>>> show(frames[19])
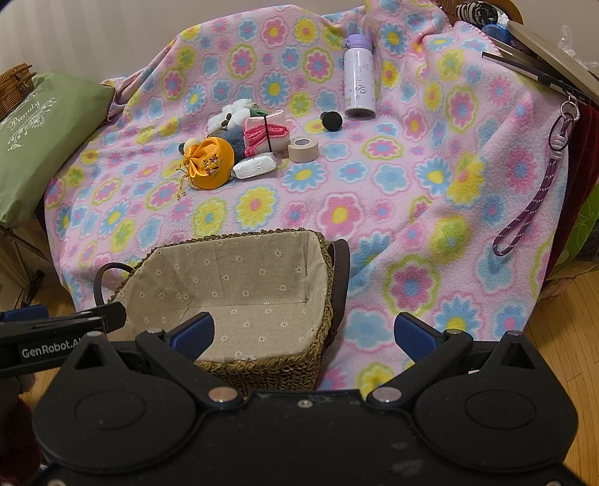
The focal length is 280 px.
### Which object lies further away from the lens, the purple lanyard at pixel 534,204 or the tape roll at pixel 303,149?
the tape roll

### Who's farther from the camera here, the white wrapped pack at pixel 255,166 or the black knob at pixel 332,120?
the black knob

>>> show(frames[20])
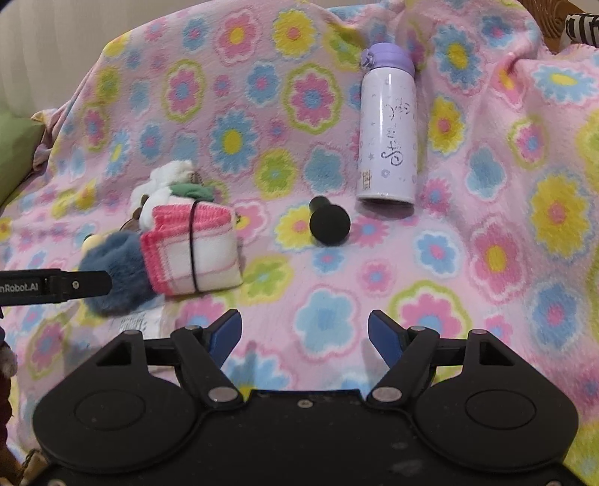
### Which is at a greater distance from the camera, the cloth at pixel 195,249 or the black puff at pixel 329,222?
the black puff

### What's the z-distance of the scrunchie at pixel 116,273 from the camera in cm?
19.9 centimetres

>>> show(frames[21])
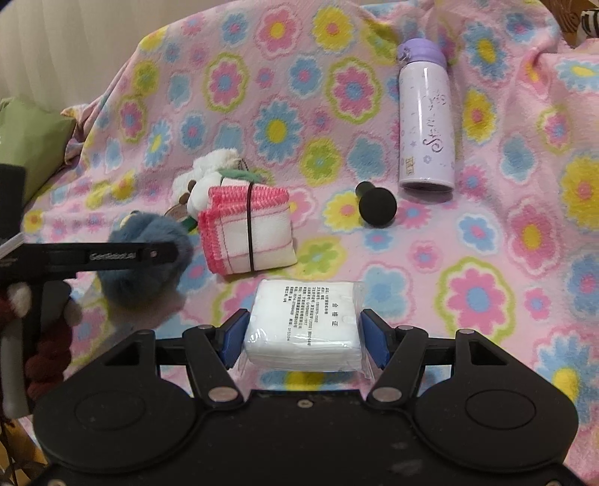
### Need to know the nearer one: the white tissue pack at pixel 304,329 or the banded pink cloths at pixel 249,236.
the white tissue pack

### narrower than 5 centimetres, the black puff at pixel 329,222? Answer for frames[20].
yes

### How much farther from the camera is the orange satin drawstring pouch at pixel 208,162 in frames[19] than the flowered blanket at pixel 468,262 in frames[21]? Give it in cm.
17.0 centimetres

